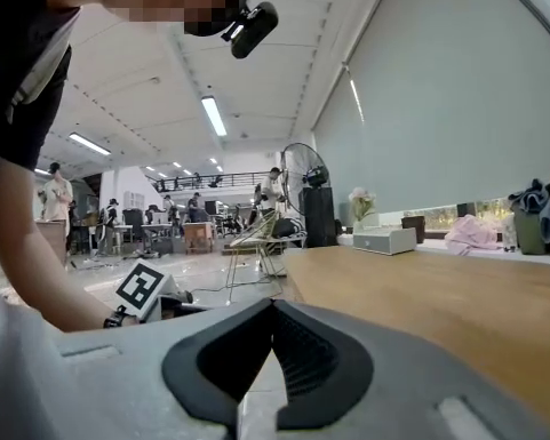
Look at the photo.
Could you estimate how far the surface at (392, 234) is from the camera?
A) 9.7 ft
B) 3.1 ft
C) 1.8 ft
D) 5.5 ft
C
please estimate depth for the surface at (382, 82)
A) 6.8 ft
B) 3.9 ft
B
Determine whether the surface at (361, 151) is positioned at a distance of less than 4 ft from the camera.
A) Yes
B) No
B
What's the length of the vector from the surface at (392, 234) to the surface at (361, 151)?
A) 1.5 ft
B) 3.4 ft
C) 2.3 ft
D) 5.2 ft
D
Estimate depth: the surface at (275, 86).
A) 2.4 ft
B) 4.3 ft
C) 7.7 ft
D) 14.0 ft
C
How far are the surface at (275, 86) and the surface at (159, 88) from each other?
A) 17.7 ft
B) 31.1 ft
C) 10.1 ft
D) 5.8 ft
D
